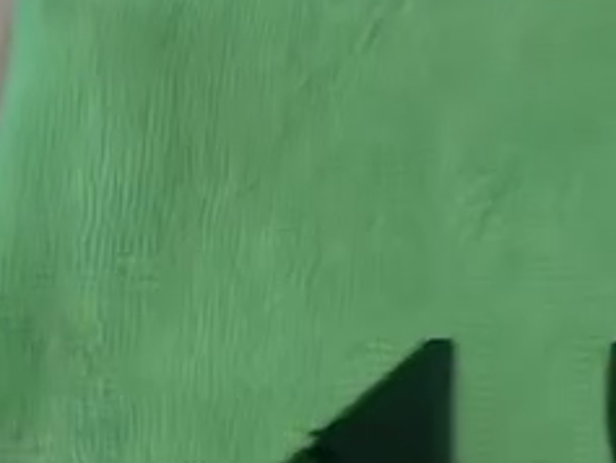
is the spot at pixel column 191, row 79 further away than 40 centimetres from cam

No.

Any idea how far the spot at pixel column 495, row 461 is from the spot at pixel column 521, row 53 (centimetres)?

9 centimetres.

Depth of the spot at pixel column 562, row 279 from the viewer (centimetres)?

16 centimetres.

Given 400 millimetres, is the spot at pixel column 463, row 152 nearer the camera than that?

Yes.

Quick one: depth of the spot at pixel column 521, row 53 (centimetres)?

18 centimetres.

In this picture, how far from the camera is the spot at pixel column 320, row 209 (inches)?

7 inches.

